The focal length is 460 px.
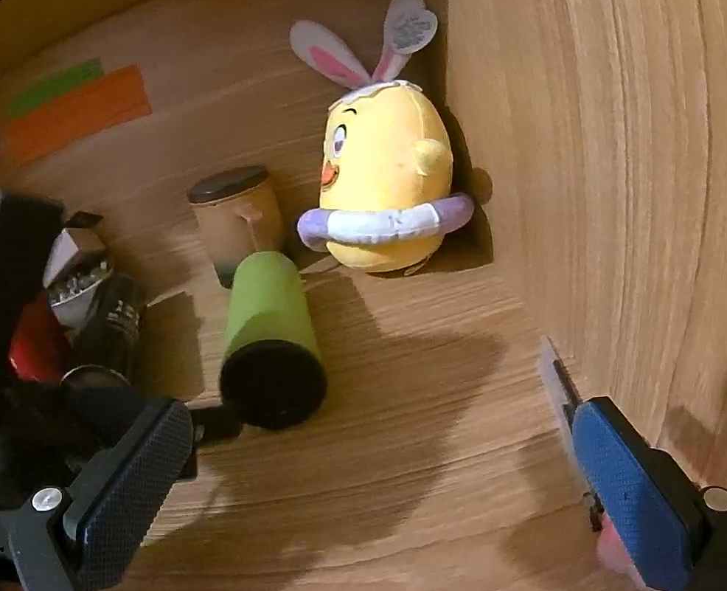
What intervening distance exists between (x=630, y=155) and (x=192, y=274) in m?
0.512

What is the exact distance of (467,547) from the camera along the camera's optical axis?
18.2cm

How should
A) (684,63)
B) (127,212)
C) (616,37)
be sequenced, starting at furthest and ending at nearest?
(127,212)
(616,37)
(684,63)

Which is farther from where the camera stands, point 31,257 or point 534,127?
point 534,127

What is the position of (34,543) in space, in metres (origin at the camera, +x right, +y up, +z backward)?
(-0.056, -0.042, -0.053)

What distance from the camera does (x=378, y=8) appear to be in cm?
43.0

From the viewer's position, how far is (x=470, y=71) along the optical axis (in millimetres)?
324

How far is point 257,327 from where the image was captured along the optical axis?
0.924 feet

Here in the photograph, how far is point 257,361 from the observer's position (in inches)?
10.40

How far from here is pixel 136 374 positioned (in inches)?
14.89

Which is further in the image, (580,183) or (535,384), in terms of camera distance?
(535,384)

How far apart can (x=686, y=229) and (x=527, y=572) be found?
0.155 m

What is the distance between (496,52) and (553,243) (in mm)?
133

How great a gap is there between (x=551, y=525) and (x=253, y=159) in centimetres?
46.7

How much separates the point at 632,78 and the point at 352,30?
14.99 inches

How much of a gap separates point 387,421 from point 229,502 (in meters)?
0.106

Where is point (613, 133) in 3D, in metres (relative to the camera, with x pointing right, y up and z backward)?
(0.109, 0.070, -0.170)

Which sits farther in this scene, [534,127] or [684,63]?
[534,127]

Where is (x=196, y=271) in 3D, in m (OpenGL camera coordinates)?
(-0.211, 0.028, -0.551)

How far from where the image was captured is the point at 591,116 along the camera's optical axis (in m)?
0.183

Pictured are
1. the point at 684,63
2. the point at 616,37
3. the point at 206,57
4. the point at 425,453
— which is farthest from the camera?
the point at 206,57

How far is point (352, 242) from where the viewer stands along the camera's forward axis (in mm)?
369

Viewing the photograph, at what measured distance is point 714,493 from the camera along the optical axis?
6.2 centimetres
